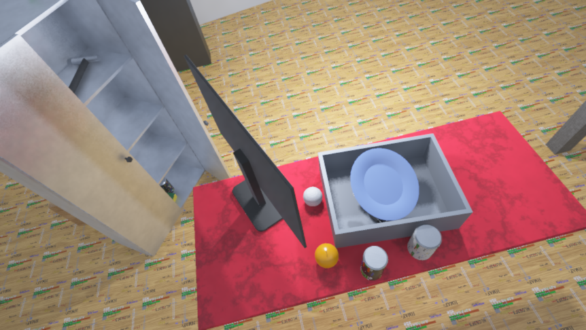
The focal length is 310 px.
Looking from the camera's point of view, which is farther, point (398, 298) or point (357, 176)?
point (398, 298)

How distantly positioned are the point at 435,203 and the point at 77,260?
1.904 meters

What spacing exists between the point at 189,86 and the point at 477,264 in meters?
2.310

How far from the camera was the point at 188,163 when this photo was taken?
79.00 inches

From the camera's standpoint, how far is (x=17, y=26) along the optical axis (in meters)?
0.922

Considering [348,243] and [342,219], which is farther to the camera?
[342,219]

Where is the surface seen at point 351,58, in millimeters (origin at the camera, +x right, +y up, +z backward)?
(471, 855, -2477)

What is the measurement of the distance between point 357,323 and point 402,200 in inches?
29.78

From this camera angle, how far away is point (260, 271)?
38.50 inches

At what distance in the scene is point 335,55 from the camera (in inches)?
99.11

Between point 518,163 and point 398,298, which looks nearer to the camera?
point 518,163

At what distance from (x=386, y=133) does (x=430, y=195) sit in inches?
40.07

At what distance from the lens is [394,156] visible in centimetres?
102.8

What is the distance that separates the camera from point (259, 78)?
2.469m

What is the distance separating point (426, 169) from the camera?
3.649 ft

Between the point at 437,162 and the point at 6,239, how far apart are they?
2446 mm

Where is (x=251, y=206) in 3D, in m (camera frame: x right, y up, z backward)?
(-0.149, -0.149, -1.101)

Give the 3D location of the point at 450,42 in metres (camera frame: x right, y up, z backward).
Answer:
(1.252, 0.971, -2.449)

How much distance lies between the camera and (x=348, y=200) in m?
1.078

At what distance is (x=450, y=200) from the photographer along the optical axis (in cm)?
98.4

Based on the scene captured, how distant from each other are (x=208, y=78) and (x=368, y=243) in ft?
6.715

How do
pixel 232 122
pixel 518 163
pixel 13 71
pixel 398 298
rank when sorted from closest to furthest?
pixel 232 122, pixel 13 71, pixel 518 163, pixel 398 298

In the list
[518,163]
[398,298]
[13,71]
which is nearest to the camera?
[13,71]
